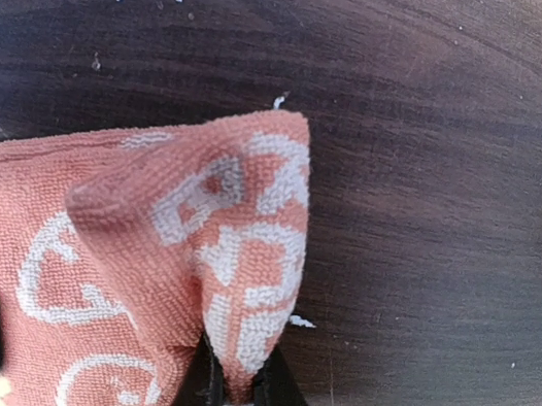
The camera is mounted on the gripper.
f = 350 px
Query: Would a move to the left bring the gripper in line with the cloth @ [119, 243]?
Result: yes
